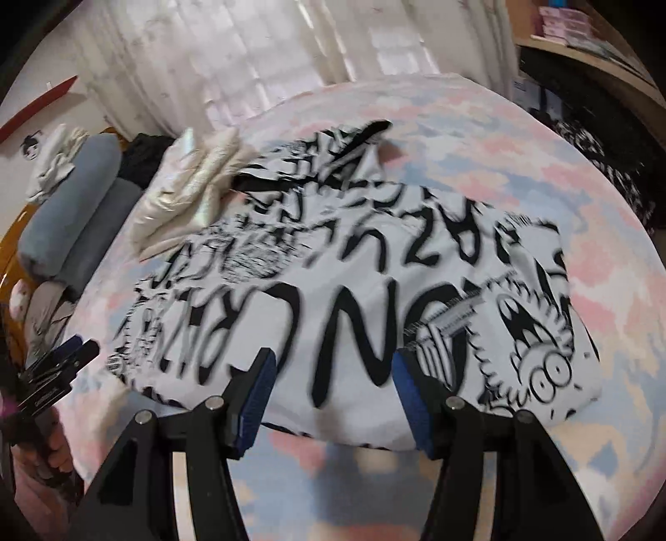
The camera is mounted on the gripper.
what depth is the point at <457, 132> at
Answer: about 397 mm
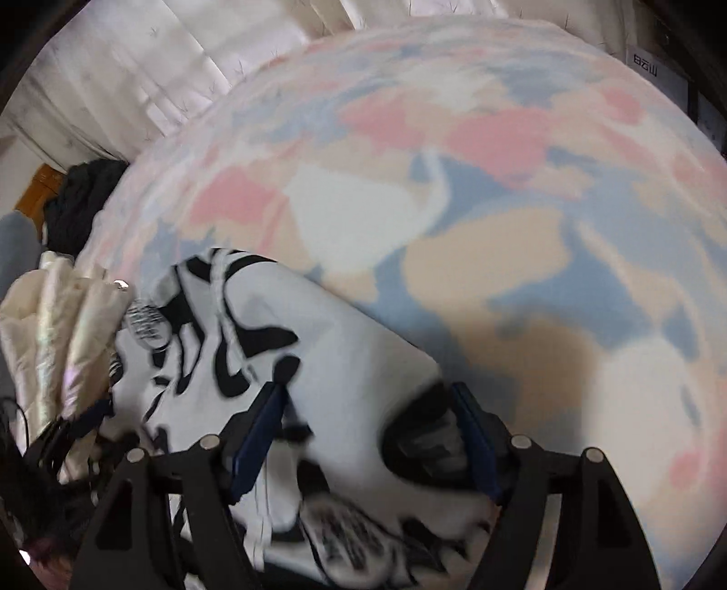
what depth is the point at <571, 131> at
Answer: about 127 mm
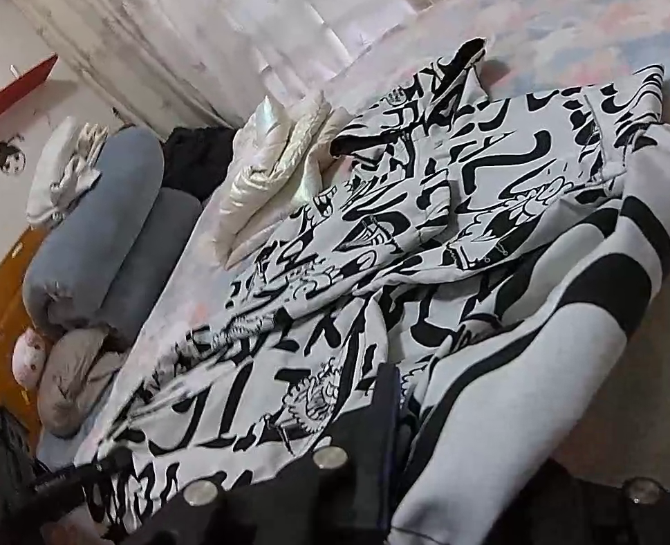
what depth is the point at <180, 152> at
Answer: about 1581 mm
